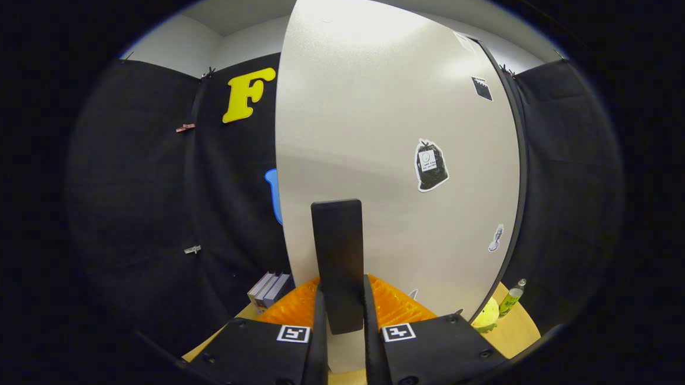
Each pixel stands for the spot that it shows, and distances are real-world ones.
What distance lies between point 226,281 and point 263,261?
118 mm

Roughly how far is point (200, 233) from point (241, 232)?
0.11 metres

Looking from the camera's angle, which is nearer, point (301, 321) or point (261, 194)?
point (301, 321)

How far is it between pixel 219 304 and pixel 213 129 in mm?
487

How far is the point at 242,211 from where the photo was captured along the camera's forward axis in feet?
1.15

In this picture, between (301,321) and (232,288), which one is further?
(232,288)

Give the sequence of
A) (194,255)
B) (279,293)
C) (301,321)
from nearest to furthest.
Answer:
1. (301,321)
2. (279,293)
3. (194,255)

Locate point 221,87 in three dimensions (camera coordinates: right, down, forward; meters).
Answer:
(-0.319, -0.316, 0.355)

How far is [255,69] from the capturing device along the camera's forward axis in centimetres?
35.6

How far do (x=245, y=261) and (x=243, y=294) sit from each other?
4.08 inches

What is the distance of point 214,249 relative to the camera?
13.32 inches

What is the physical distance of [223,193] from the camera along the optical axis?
347 mm

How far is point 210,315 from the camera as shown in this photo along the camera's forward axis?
0.29m

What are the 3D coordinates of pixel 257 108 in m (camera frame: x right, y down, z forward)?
(-0.192, -0.216, 0.365)

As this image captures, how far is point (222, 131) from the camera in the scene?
35.8cm

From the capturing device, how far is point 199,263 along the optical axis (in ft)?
1.03

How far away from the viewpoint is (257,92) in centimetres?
36.4
